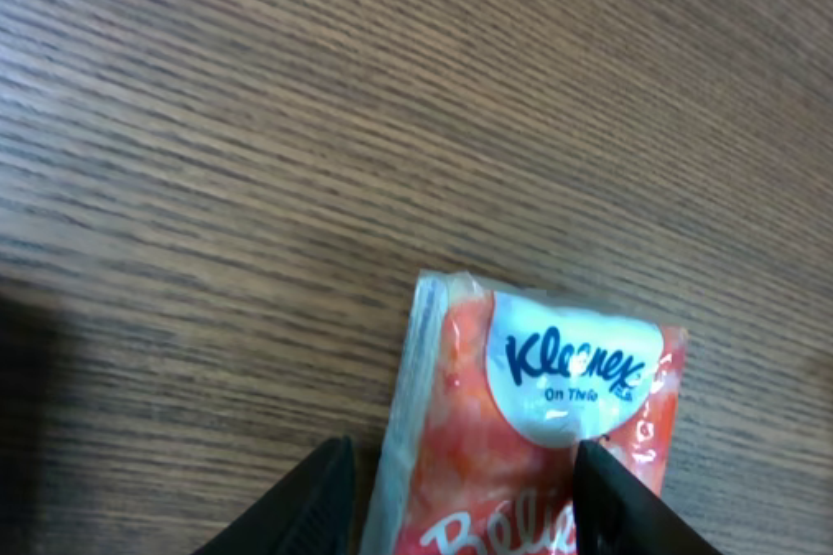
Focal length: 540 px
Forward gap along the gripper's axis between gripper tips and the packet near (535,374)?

0.5 centimeters

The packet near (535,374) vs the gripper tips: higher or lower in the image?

Higher

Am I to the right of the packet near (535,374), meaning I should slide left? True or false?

False

